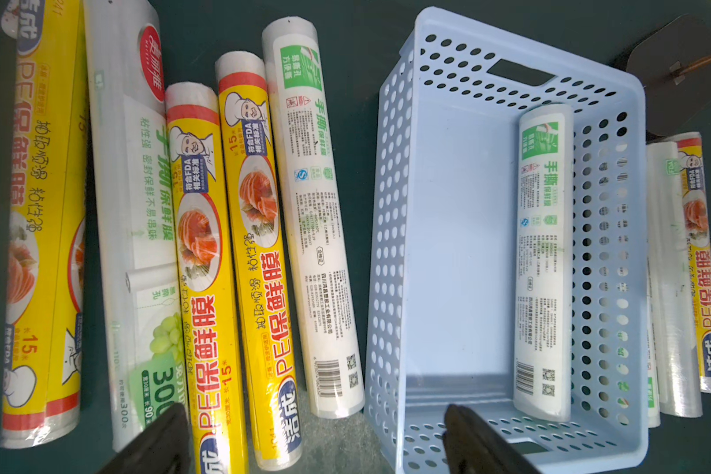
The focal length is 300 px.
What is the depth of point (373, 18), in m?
0.30
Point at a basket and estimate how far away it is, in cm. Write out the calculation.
Location: (470, 75)
Endpoints: (372, 252), (647, 251)
Size in pixels = √((647 - 372)² + (252 - 251)²) = 275 px
True size ≈ 25.9 cm
Distance = focal length × true size / size in pixels = 300 × 25.9 / 275 = 28.3 cm
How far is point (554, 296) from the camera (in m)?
0.28
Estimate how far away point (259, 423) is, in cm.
22.2
